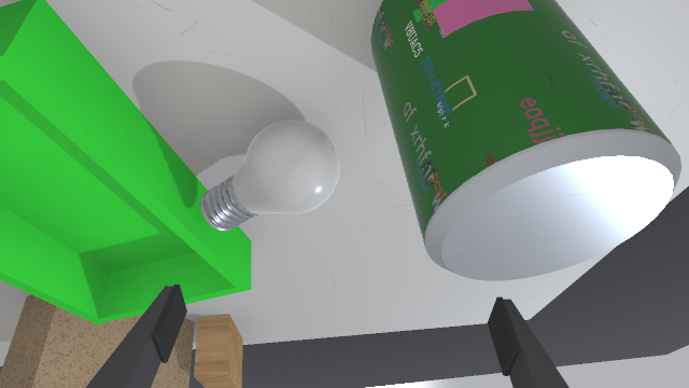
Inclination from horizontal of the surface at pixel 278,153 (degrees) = 67°
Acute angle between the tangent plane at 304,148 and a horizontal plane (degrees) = 71°
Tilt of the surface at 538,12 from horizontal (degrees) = 90°
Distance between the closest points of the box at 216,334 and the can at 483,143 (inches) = 12 in
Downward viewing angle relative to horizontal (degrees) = 37°
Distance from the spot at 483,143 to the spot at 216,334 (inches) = 14 in
